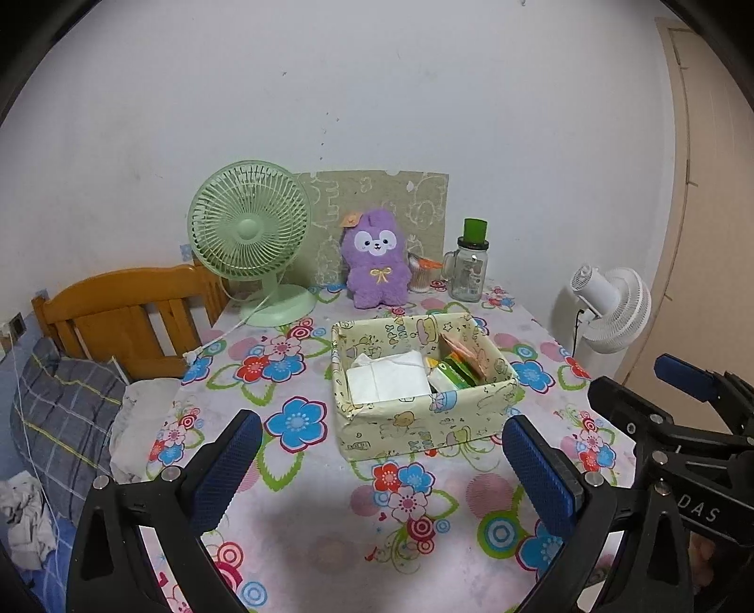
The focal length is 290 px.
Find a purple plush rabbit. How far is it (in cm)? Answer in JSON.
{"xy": [372, 245], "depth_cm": 59.5}
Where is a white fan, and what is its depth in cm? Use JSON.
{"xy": [618, 299], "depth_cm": 64.5}
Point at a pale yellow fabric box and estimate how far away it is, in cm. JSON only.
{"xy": [417, 424], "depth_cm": 27.8}
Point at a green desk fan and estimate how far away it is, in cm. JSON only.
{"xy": [249, 216], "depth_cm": 39.8}
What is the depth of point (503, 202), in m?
0.67
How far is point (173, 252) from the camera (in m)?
0.60
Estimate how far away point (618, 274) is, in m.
0.67
